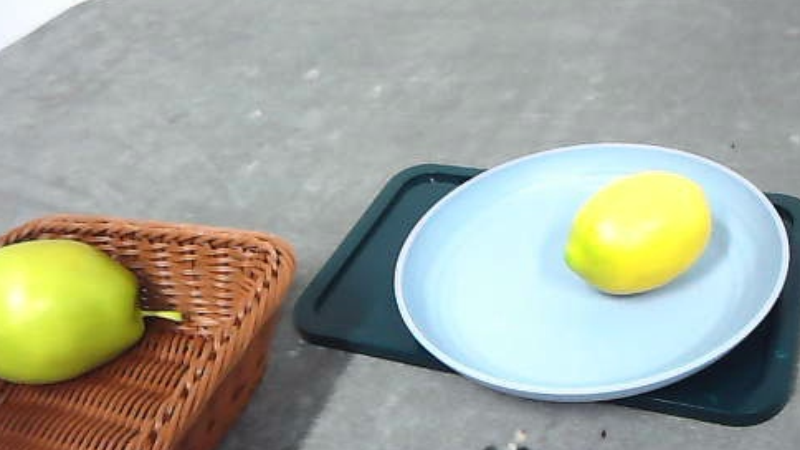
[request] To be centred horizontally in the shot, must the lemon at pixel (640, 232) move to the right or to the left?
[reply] left
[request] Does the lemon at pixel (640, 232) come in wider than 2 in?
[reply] yes
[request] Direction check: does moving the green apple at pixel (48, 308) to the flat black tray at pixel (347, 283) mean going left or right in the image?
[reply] right
